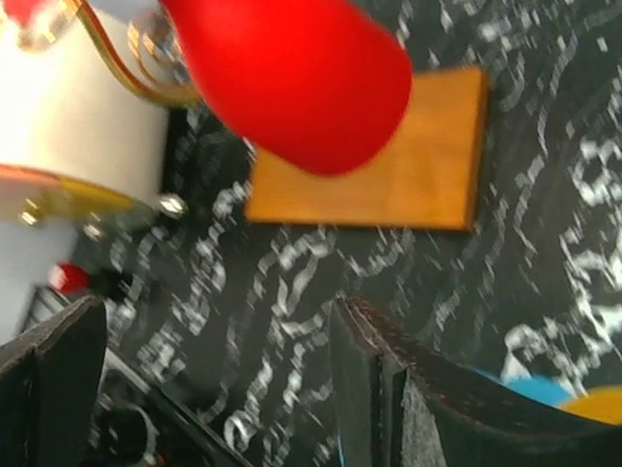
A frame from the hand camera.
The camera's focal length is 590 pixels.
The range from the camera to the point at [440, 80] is 47 cm.
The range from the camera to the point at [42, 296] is 78 cm.
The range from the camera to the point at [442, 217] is 44 cm.
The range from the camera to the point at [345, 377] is 13 cm.
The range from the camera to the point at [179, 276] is 63 cm.
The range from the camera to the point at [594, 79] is 42 cm.
